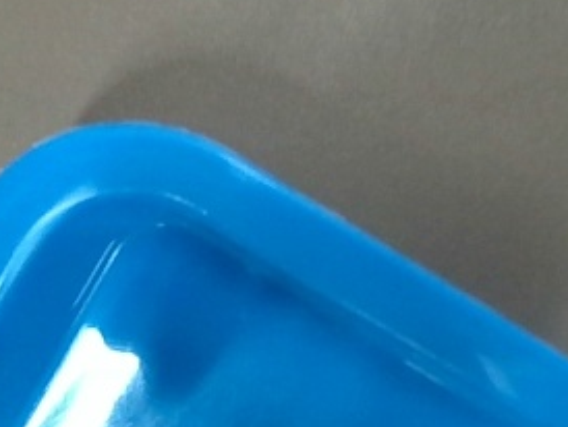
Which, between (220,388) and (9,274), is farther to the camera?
(220,388)

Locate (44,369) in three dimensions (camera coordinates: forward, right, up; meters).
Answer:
(0.189, -0.055, -0.036)

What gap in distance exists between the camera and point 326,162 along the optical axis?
182mm

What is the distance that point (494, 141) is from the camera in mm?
178

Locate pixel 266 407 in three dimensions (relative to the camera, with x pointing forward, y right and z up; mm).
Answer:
(190, -4, -46)

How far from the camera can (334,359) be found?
187 mm

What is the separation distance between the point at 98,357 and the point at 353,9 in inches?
3.89

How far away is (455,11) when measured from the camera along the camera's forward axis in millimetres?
174

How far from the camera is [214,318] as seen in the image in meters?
0.187

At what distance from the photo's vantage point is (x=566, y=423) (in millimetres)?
156

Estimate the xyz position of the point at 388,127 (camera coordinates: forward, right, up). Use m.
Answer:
(0.179, 0.024, 0.019)

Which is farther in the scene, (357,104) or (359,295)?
(357,104)

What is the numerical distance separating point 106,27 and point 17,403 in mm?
88

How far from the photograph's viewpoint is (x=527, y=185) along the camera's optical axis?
17.9 cm

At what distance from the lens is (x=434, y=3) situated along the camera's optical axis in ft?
0.570

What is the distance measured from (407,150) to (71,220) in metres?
0.074

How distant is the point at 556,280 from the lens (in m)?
0.182

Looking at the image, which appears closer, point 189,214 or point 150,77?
point 189,214

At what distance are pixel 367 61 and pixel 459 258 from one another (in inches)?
1.95

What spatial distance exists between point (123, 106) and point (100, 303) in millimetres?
45
